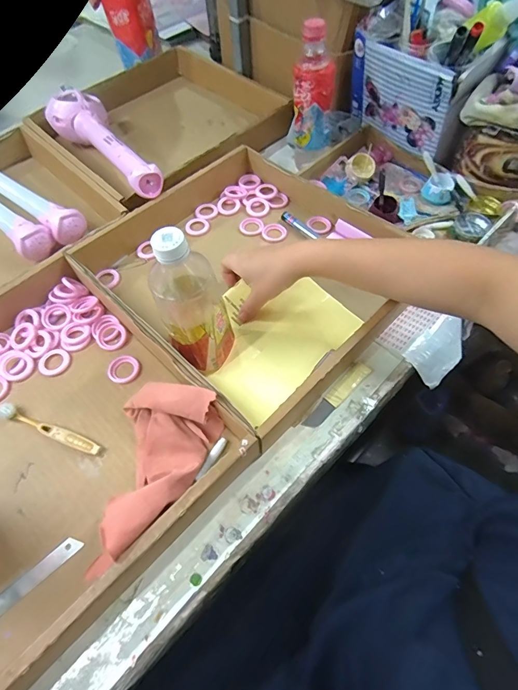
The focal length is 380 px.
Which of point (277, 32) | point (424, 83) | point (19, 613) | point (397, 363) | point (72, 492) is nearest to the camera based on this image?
point (19, 613)

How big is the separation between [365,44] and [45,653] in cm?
79.5

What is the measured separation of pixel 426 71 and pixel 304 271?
35.2cm

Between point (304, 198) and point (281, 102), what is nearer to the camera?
point (304, 198)

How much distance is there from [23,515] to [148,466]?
0.134 m

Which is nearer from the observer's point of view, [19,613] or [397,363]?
[19,613]

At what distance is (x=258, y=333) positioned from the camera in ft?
1.621

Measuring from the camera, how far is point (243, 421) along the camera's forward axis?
383 mm

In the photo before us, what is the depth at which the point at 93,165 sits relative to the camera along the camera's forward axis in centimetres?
71.9

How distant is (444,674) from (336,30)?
772 millimetres

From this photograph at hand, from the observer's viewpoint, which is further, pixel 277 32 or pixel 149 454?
pixel 277 32

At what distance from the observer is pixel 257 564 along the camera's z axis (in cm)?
47.6

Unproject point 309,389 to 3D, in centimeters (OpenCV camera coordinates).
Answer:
(5.2, 4.7, 39.9)

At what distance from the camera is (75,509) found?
1.290ft

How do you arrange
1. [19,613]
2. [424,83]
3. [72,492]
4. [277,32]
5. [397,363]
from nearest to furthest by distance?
[19,613] < [72,492] < [397,363] < [424,83] < [277,32]

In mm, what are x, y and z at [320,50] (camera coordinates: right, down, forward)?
(86, -410, 534)

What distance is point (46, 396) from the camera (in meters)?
0.459

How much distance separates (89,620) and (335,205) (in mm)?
567

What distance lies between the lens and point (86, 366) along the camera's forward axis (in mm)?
481

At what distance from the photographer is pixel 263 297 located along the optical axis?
46.3 centimetres

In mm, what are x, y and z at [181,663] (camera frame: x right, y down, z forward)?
(-87, 357, 429)

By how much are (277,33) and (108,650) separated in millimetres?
877

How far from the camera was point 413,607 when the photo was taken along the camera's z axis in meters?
0.344
